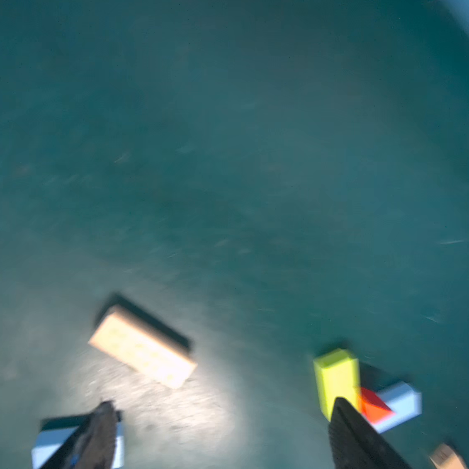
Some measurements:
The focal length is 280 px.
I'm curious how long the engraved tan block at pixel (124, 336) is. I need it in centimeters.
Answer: 7.9 centimeters
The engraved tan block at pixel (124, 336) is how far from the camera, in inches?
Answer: 8.0 inches
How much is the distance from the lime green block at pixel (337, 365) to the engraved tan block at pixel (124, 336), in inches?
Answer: 7.5 inches
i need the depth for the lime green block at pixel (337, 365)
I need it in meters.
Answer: 0.257 meters
